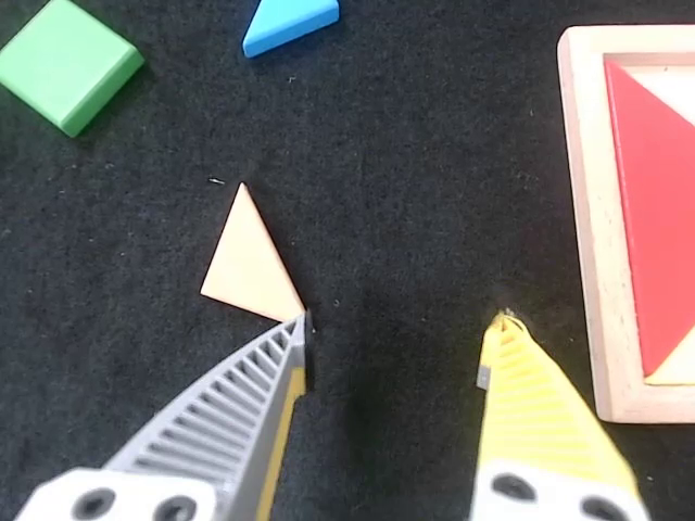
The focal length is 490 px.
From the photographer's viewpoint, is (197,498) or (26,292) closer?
(197,498)

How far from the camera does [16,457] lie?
140 millimetres

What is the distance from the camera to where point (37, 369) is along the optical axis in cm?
14.5

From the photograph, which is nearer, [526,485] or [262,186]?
[526,485]

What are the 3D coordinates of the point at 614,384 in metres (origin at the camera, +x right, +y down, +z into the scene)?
(0.075, 0.035, 0.134)

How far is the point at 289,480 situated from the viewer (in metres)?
0.14

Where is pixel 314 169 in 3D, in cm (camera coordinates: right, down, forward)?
(-0.7, -2.7, 15.5)

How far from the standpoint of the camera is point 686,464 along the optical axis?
13.4cm

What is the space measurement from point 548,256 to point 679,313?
3.7cm

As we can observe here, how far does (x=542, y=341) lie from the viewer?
0.14 meters

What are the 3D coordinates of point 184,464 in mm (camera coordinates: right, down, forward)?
(-24, 34, 80)

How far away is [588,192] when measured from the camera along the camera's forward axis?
0.14 metres

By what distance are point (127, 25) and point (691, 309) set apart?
195 millimetres

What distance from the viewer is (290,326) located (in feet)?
0.40

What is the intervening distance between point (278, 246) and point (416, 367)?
5.4 centimetres

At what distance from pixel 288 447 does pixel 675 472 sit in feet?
0.35

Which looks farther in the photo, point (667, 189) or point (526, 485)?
point (667, 189)

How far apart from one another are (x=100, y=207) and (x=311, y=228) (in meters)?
0.07

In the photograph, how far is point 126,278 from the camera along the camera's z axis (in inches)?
5.89

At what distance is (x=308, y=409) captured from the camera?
140mm

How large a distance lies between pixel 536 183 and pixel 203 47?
0.12 m
